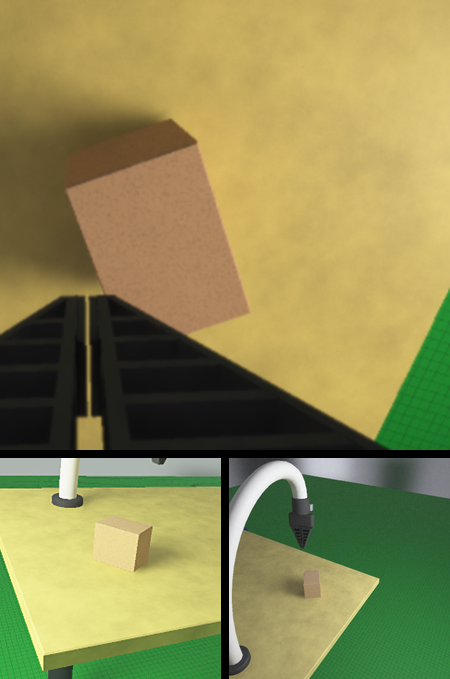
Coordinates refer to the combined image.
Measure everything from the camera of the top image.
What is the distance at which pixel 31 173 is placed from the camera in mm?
305

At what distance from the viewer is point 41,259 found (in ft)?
1.060

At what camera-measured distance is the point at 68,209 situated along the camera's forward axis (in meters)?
0.318

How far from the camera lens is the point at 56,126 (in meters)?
0.300

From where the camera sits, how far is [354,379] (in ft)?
1.333

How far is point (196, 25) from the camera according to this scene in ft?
0.991

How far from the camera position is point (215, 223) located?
261 millimetres
